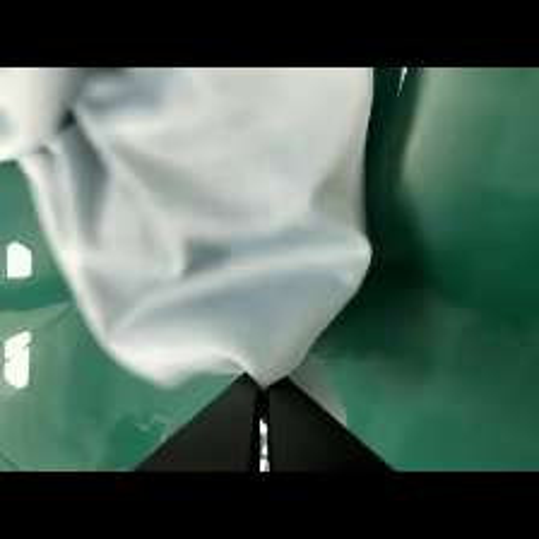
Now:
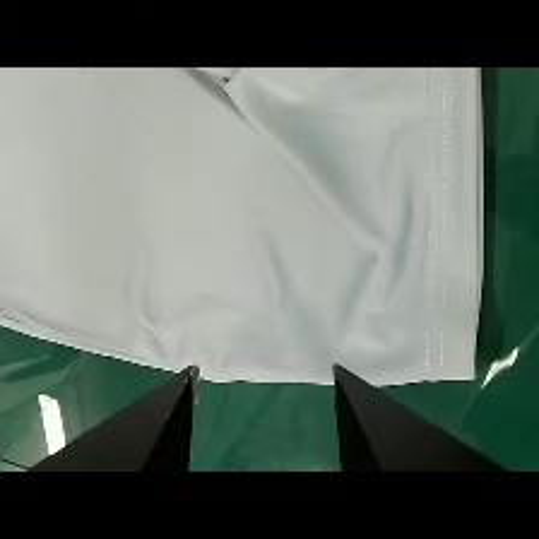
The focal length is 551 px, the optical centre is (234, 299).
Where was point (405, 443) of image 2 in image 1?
on the gripper
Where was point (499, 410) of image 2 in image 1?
out of view
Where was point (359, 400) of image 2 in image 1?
on the gripper
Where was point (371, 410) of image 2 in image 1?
on the gripper
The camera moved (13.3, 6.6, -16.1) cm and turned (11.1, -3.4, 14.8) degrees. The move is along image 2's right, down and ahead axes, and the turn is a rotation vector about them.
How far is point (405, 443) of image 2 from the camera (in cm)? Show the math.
Same point in image 1: it moves with the camera, so can't triangulate
Estimated depth ≈ 11.2 cm
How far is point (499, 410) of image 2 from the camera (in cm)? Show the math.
Same point in image 1: out of view, so can't triangulate
Estimated depth ≈ 29.0 cm
